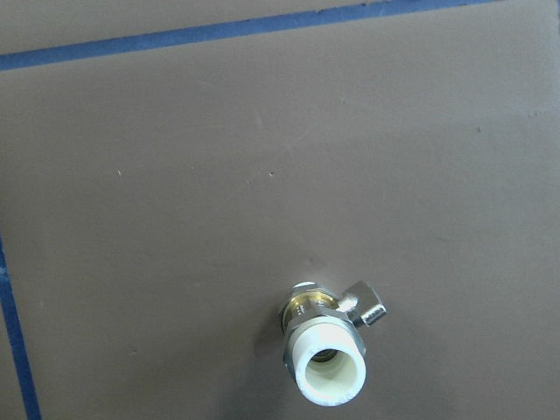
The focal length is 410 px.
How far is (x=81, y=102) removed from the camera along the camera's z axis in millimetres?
267

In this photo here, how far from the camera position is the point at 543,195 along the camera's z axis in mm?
281

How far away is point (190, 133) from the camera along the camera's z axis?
271 millimetres

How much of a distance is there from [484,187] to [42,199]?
29.9cm

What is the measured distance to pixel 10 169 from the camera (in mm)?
269

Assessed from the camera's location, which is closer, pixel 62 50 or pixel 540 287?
pixel 62 50

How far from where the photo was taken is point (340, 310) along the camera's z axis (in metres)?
0.226

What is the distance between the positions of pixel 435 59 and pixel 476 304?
17.1 cm

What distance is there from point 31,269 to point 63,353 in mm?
63

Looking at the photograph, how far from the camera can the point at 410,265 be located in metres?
0.283

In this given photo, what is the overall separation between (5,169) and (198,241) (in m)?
0.136

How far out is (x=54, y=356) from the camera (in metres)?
0.282

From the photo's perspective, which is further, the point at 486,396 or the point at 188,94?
the point at 486,396

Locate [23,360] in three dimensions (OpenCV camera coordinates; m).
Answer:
(-0.179, 0.103, 0.281)

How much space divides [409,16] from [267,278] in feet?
0.654

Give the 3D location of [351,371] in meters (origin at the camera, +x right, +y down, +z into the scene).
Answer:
(0.033, 0.075, 0.192)

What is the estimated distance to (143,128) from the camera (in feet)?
0.884

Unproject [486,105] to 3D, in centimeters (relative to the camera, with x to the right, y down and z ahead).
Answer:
(13.9, -7.2, 27.4)

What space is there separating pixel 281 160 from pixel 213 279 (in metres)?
0.094

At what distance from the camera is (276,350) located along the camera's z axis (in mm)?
286
